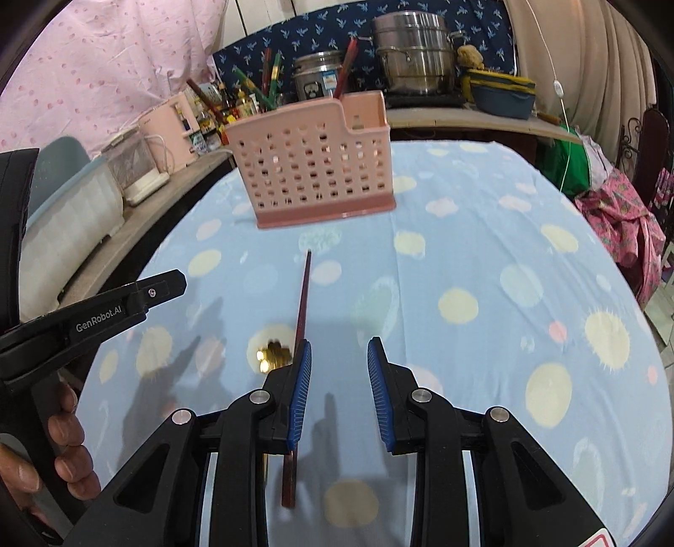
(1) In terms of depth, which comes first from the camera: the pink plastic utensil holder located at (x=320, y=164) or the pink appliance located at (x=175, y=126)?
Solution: pink plastic utensil holder
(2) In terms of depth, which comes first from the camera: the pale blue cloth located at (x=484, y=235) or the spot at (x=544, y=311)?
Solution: spot at (x=544, y=311)
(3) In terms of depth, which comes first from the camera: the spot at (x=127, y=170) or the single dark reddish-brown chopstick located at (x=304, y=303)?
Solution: single dark reddish-brown chopstick located at (x=304, y=303)
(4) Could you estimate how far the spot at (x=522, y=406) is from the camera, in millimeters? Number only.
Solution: 131
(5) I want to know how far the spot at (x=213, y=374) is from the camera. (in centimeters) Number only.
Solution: 19.8
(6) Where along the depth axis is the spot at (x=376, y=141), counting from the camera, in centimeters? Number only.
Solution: 25.8
